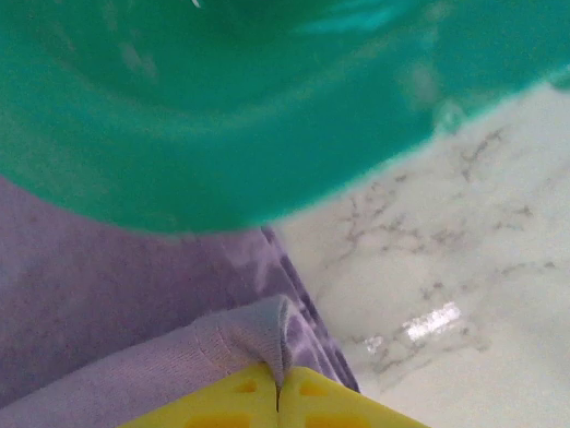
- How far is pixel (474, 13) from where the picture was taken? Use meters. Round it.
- 0.14 meters
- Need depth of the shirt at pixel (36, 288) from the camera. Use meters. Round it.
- 0.16 meters
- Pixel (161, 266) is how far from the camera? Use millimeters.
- 158 millimeters
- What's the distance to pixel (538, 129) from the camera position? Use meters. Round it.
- 0.15 meters
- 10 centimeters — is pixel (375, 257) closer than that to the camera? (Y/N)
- N
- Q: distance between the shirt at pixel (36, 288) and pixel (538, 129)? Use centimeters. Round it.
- 19 centimeters
